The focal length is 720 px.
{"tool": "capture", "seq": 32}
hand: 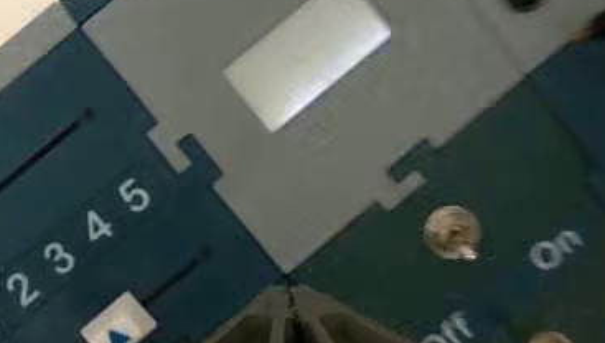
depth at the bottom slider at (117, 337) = 8.4 in
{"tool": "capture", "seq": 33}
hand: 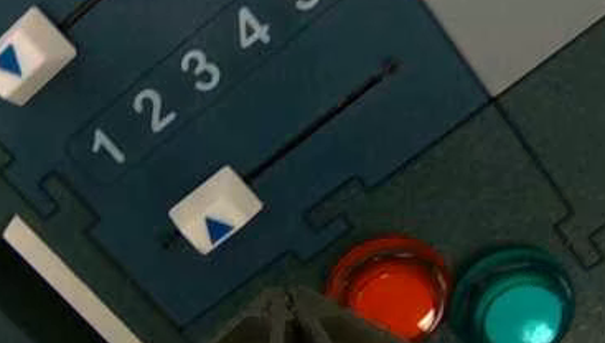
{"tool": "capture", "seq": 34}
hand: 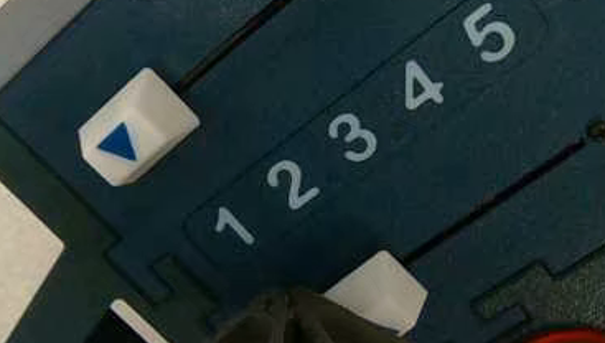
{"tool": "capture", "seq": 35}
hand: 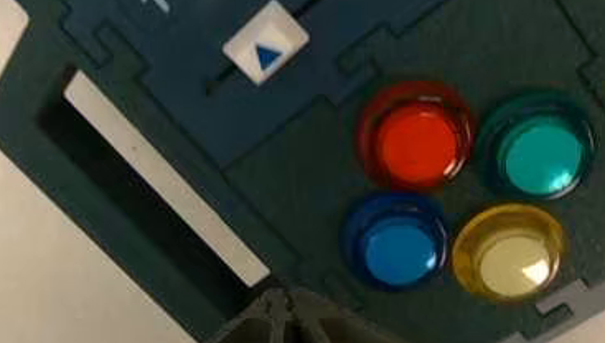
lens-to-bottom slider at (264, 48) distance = 7.4 in
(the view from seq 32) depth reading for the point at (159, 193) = 8.5 in
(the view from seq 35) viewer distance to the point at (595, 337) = 13.2 in
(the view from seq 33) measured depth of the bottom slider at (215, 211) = 6.4 in
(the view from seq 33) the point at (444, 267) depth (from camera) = 7.3 in
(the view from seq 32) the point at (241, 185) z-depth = 8.7 in
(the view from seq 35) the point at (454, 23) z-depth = 7.5 in
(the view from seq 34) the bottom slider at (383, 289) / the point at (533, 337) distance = 1.5 in
